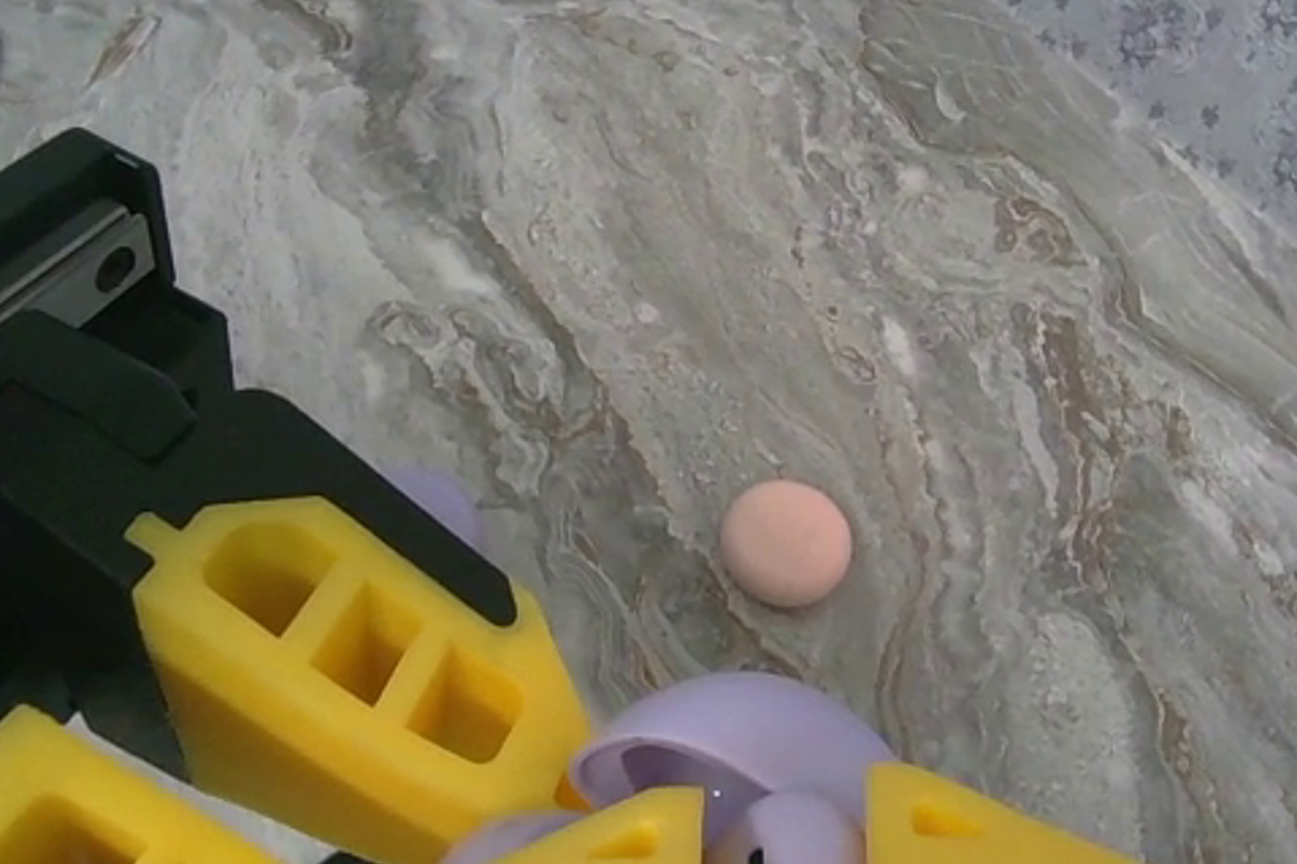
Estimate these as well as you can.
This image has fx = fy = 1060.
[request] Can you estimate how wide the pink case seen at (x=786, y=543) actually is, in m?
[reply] 0.049
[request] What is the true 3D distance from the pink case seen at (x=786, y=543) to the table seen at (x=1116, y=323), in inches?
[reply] 9.1
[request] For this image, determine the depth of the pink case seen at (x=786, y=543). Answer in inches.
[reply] 15.3
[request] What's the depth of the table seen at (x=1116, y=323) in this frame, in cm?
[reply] 52.2
